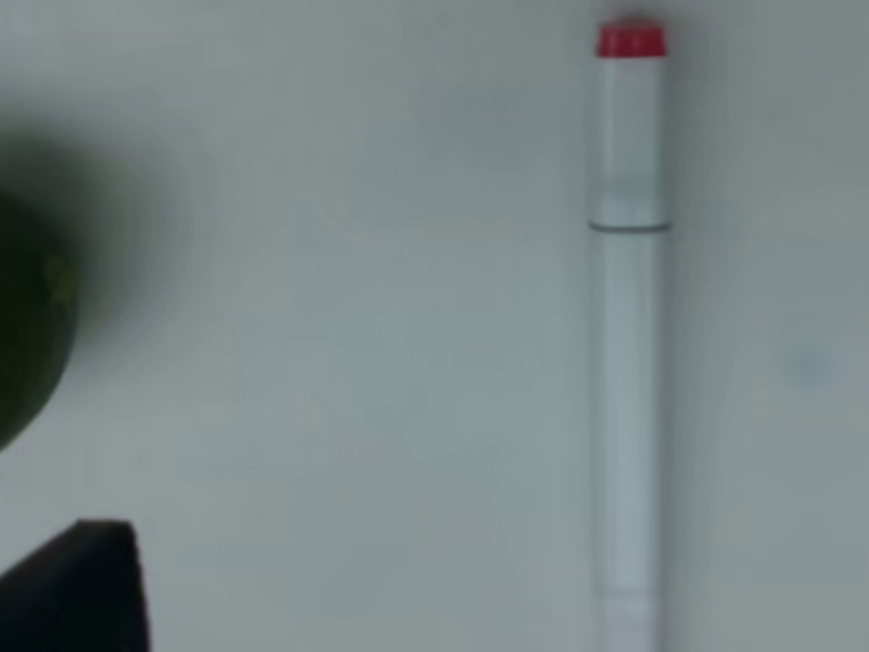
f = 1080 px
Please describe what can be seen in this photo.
A slim marker lies on a plain, pale surface on the right side, with its lower end running out of view. On the left, a dark green rounded object is partly in view, and a black piece that is probably part of the gripper shows in the bottom left corner.
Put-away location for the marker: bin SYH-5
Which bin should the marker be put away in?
The marker should go in bin SYH-5.
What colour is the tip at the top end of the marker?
The tip at the top end of the marker is red.
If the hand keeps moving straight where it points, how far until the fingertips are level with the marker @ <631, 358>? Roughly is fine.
9 cm
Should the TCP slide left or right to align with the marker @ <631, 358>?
right
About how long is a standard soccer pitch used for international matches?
About 100 to 110 metres
